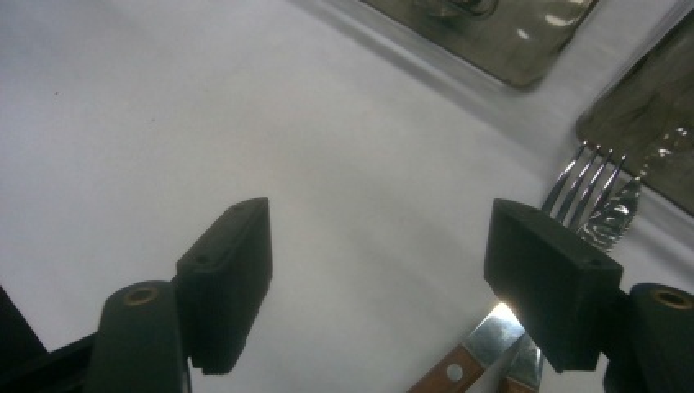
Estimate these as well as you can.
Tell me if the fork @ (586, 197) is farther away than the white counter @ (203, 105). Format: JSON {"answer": false}
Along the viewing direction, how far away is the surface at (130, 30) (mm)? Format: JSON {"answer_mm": 221}
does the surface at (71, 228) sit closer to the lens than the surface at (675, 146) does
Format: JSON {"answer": false}
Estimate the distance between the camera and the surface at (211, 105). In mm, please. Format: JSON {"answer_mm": 199}
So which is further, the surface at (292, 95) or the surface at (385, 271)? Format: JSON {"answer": "surface at (292, 95)"}
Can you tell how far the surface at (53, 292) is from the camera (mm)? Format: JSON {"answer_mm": 175}
